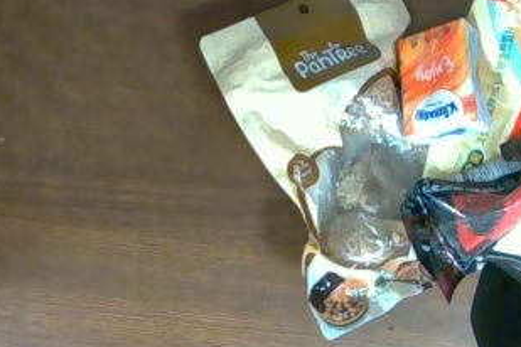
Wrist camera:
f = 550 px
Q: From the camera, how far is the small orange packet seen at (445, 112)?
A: Roughly 35.1 cm
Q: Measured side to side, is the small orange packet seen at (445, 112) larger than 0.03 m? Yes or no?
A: Yes
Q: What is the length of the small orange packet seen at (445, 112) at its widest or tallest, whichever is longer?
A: Roughly 7.3 cm
